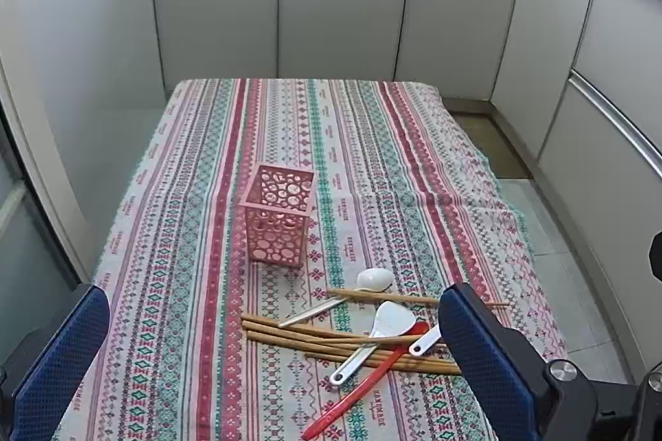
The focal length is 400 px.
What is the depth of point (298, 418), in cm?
33.6
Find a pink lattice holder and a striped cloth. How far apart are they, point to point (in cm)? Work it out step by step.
Pink lattice holder: at (268, 211), depth ≈ 42.6 cm
Striped cloth: at (182, 404), depth ≈ 34.2 cm
Offset in the image plane ≈ 20.8 cm
Depth offset = 42.6 − 34.2 = 8.4 cm
Total distance = √(offset in the image plane² + depth offset²) = √(20.8² + 8.4²) = 22.4 cm
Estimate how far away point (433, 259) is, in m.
0.494
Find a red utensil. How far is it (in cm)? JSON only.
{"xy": [419, 328], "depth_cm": 41.0}
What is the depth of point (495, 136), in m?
1.308
